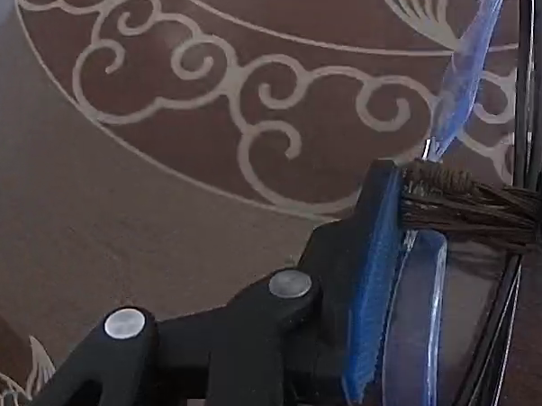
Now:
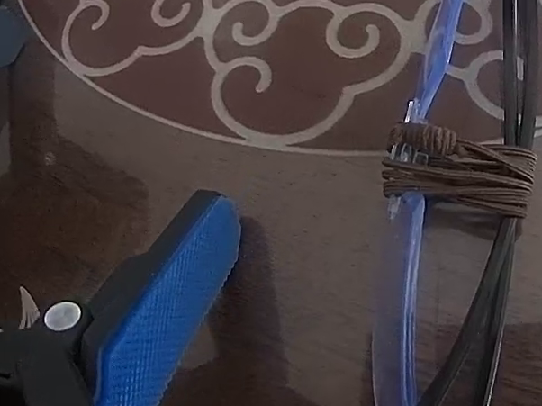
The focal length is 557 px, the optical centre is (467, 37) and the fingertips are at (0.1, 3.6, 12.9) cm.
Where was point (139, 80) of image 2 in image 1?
[159, 134]
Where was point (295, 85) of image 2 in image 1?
[325, 155]
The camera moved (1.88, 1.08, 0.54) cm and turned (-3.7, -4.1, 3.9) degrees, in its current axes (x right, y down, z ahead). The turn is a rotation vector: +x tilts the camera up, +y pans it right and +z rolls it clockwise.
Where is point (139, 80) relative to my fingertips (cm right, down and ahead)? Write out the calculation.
Same point in image 1: (159, 134)
Lens distortion: too large to triangulate
Depth by eye ≈ 13.4 cm
Right of the camera ≈ -9.1 cm
Down from the camera ≈ 1.2 cm
From the fingertips = (right, down, depth) - fingertips = (-9.1, 1.2, 13.4) - (0.1, 3.6, 12.9) = (-9.2, -2.4, 0.5) cm
Between the fingers? no
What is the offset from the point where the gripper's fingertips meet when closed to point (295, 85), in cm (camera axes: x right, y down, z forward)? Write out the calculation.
Same point in image 1: (325, 155)
Lens distortion: small
Without the rotation = (325, 155) rotated by (3.7, 4.1, -3.9) degrees = (375, 124)
Shift in x = 375 - 295 = 80 px
Pixels from centre = 375 - 467 = -92 px
Depth = (focal length × move right - pixels from centre × move ahead) / shift = (557 × 1.88 - (-92) × 0.54) / 80 = (1047.16 - (-49.68)) / 80 = 1096.84 / 80 = 13.7 cm
Right of the camera = (x - centre x) × depth / focal length = (295 - 467) × 13.7 / 557 = -4.2 cm
Down from the camera = (y - centre y) × depth / focal length = (85 - 37) × 13.7 / 557 = 1.2 cm
From the fingertips = (right, down, depth) - fingertips = (-4.2, 1.2, 13.7) - (0.1, 3.6, 12.9) = (-4.3, -2.4, 0.8) cm
Between the fingers? no
